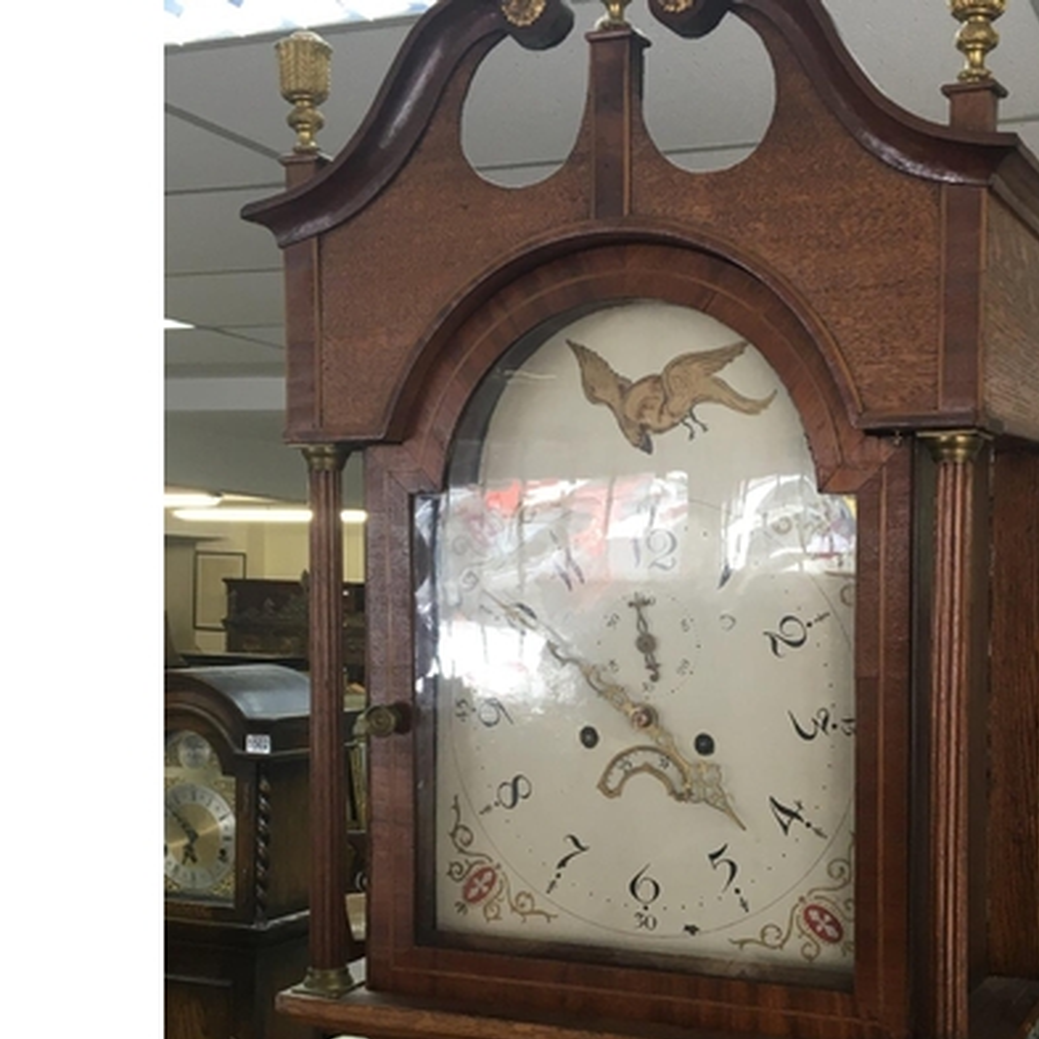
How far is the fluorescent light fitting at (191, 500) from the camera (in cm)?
790.6
